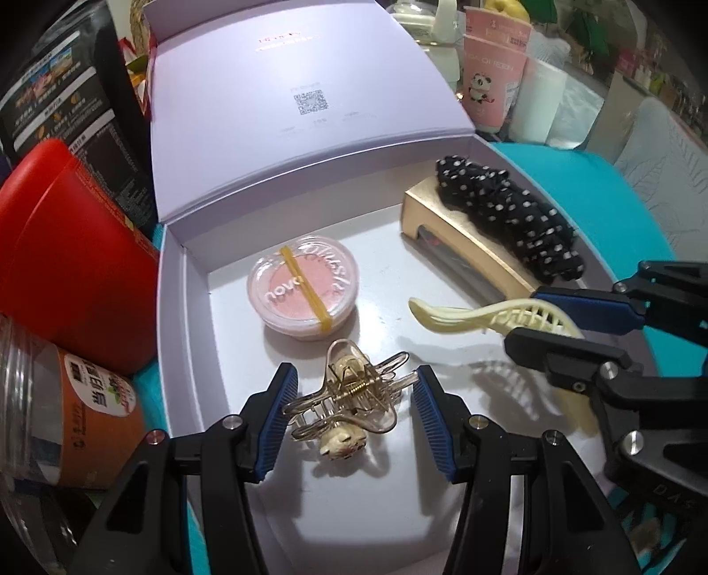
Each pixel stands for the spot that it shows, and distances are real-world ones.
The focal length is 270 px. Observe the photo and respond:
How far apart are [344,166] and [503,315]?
0.121 meters

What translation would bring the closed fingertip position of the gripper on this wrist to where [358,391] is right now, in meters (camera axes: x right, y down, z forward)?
(0.002, 0.002, -0.027)

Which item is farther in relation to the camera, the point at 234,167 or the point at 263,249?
the point at 263,249

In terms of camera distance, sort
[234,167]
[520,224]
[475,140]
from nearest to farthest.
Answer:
[520,224] → [234,167] → [475,140]

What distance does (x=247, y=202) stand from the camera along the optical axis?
14.4 centimetres

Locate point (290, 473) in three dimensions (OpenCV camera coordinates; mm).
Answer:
(-31, 88, 115)

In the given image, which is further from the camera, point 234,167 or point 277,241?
point 277,241

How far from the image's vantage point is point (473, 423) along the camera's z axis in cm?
7.4

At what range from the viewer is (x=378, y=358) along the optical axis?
0.143 meters

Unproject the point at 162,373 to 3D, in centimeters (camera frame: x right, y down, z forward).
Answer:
(-7.7, 3.0, 8.7)

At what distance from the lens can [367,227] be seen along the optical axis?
0.608 feet

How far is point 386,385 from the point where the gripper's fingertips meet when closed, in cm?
2.8

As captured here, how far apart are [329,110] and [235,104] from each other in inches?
2.48

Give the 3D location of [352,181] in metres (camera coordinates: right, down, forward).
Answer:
(0.000, -0.075, 0.162)

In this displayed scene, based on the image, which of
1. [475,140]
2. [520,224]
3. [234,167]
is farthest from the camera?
[475,140]

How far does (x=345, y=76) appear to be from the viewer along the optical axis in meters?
0.141

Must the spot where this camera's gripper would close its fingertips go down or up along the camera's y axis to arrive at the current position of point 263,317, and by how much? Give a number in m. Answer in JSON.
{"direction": "up", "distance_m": 0.026}

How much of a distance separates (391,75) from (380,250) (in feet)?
0.439

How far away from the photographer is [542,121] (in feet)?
0.767

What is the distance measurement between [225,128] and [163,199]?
0.058 meters

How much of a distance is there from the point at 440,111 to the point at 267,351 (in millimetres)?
197

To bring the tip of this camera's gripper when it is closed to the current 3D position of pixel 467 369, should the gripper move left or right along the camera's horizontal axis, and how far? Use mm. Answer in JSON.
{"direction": "right", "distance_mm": 63}

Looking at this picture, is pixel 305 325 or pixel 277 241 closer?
pixel 305 325

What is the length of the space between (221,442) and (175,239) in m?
0.129

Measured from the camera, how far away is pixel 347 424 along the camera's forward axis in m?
0.096

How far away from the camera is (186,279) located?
13.8 centimetres

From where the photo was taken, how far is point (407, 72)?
0.148 m
